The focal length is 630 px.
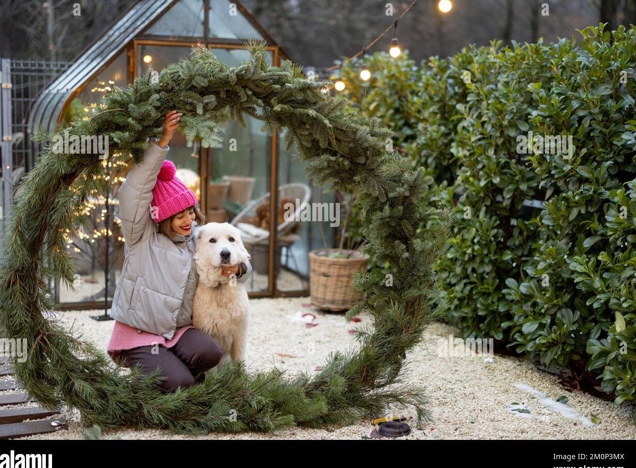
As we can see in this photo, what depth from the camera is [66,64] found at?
8052 mm

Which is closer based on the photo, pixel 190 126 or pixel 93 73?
pixel 190 126

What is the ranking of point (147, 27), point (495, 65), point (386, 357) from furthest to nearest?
point (147, 27)
point (495, 65)
point (386, 357)

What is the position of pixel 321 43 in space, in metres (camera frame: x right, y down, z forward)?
(0.11, -6.17, 20.62)

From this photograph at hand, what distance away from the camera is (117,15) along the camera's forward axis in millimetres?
15850

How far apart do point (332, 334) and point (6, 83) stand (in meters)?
4.77

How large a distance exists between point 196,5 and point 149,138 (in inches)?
159

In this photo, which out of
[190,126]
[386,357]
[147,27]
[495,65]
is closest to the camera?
[190,126]

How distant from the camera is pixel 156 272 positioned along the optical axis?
3823 mm

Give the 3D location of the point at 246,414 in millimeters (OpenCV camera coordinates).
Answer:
(-414, 1052, 3687)

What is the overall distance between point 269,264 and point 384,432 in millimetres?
4380

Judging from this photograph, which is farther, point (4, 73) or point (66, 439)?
point (4, 73)

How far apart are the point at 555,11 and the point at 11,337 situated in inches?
740

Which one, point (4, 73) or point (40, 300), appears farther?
point (4, 73)

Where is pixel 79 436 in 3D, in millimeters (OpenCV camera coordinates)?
(-1338, 1136, 3541)

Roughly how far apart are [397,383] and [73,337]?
2226 mm

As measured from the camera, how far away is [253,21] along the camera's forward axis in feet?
24.0

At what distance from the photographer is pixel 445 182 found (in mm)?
6379

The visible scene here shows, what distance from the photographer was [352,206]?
7.89 meters

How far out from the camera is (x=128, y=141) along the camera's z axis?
11.6ft

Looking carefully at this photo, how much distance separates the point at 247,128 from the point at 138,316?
4.47m

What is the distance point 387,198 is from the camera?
4100mm

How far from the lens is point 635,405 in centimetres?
409
